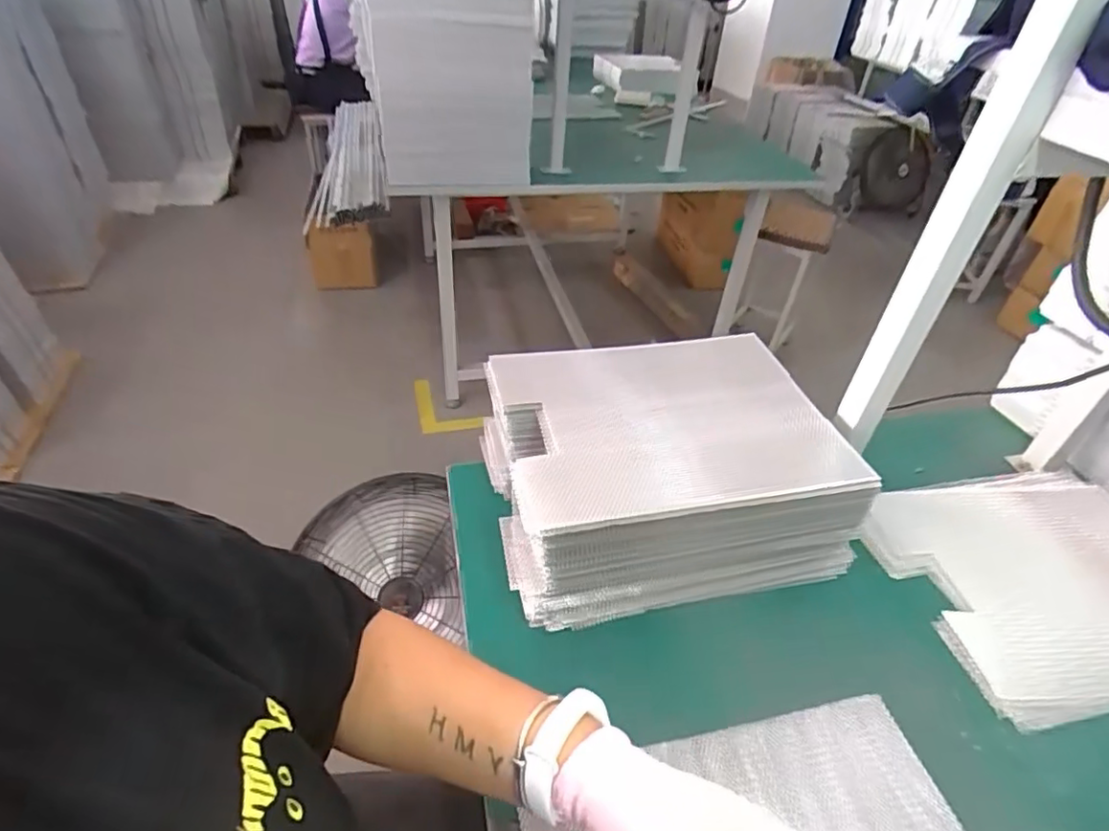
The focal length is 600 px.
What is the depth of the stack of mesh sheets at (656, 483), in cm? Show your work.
Opposite edges: (491, 480), (881, 483)
Actual span ≈ 42.9 cm
Span in the image = √((881 − 491)² + (483 − 480)²) = 390 px
Depth = focal length × actual span ÷ span in the image = 600 × 42.9 ÷ 390 = 66.0 cm
